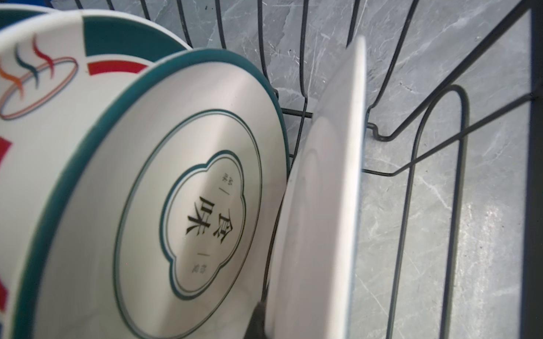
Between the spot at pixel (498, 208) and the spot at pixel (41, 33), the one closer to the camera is the spot at pixel (41, 33).
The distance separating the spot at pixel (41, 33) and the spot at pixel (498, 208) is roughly 29.6 cm.
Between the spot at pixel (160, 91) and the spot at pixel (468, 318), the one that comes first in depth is the spot at pixel (160, 91).
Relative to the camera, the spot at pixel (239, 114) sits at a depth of 13.4 cm.
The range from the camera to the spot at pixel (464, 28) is 23.5 cm.
